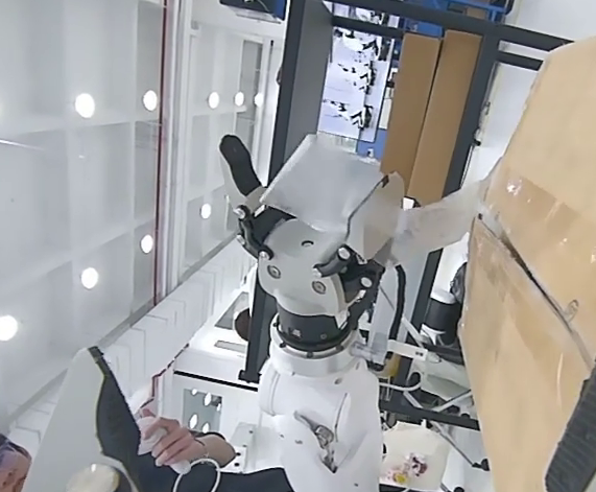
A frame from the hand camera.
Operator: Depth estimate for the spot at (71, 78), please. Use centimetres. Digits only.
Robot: 482
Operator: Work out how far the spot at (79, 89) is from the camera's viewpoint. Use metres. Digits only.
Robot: 4.94
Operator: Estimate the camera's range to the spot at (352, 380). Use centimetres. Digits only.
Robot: 43
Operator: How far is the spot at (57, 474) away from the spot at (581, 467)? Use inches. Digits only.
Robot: 3
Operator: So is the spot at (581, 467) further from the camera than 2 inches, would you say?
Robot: Yes.
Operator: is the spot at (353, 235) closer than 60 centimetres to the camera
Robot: Yes.
